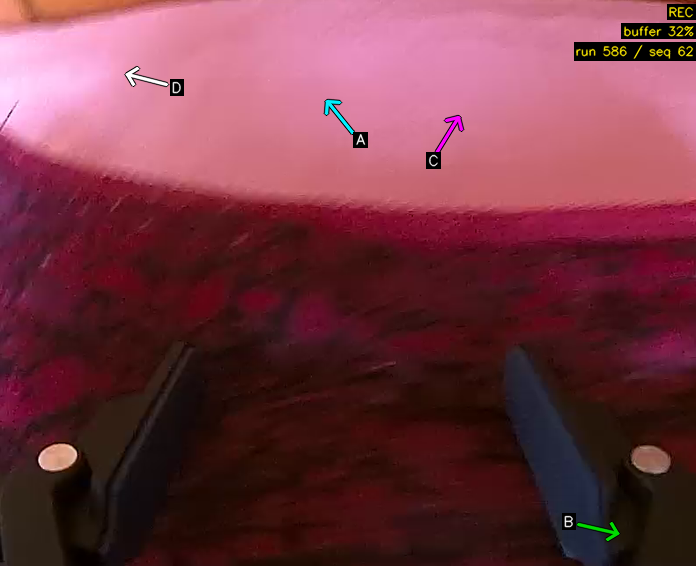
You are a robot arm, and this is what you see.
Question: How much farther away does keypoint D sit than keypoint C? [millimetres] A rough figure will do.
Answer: About 78 millimeters.

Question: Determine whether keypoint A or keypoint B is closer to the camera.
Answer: keypoint B

